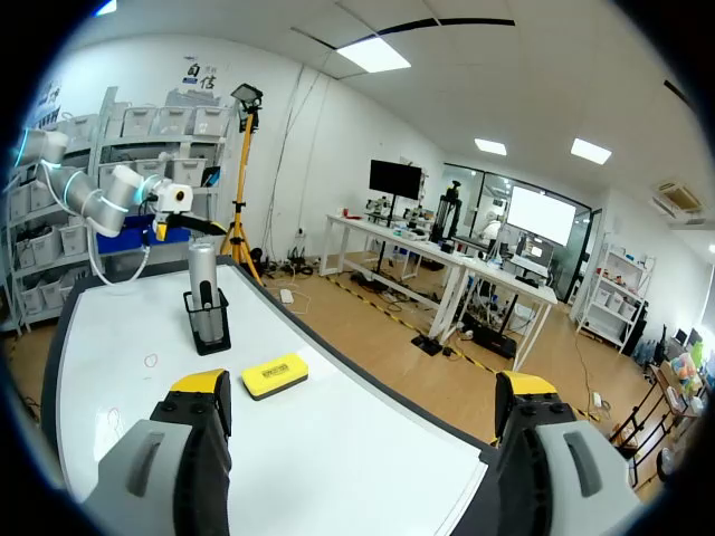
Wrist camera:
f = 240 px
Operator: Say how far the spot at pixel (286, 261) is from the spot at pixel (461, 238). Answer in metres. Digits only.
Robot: 2.46
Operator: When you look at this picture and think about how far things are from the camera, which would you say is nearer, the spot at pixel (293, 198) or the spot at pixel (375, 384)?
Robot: spot at pixel (375, 384)
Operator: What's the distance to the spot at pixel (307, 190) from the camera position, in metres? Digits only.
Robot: 2.94
